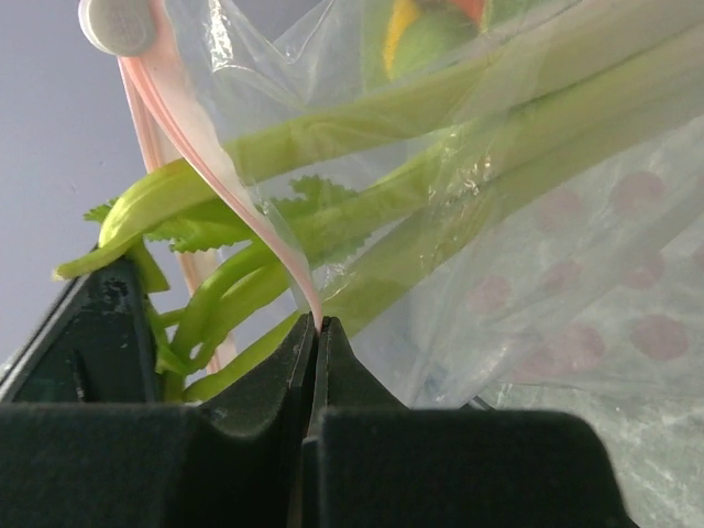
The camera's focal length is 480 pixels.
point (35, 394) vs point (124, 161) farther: point (124, 161)
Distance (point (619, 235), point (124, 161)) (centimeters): 59.0
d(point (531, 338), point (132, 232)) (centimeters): 30.6
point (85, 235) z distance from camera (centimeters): 63.8
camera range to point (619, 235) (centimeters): 32.5
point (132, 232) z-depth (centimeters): 15.0
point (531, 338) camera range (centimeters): 36.6
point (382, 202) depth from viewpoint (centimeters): 16.2
